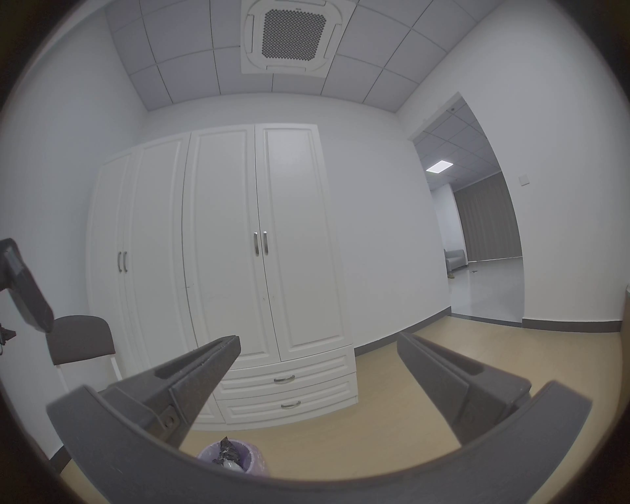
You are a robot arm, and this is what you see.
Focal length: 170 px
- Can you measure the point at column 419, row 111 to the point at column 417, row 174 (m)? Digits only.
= 0.87
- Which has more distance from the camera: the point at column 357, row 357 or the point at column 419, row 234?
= point at column 419, row 234
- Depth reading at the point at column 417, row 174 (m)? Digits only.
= 1.88
